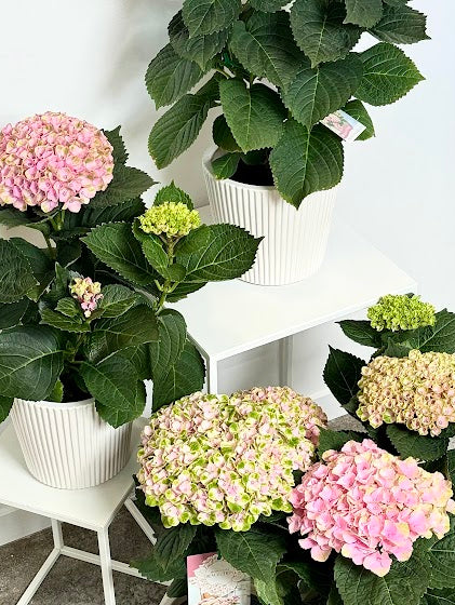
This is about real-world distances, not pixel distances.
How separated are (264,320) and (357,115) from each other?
38cm

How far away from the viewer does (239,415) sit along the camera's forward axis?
1.59 metres

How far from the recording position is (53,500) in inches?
69.2

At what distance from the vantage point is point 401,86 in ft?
5.42

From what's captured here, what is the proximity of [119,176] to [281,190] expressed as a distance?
10.3 inches

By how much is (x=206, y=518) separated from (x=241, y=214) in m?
0.54

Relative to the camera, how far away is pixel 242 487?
1.50 m

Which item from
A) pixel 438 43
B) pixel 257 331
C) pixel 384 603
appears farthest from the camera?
pixel 438 43

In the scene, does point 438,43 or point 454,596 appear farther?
point 438,43

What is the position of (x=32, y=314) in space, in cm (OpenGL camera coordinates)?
(-31, -2, -164)

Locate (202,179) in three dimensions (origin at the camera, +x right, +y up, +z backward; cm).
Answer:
(-5, 24, -204)

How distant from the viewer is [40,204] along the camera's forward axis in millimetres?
1562

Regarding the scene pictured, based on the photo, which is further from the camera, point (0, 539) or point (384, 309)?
point (0, 539)

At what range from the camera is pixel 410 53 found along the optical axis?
2171 millimetres

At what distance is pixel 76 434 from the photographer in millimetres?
1681

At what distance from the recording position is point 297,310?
5.94 feet

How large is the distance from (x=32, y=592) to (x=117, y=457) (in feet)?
1.62

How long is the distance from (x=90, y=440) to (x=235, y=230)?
42cm

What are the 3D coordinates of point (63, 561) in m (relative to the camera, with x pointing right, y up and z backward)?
(-0.35, -0.55, -2.18)

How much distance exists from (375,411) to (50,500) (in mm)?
585

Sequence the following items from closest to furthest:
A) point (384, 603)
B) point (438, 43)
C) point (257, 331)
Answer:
point (384, 603) → point (257, 331) → point (438, 43)

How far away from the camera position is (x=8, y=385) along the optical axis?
1.54 m

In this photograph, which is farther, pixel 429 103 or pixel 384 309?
pixel 429 103
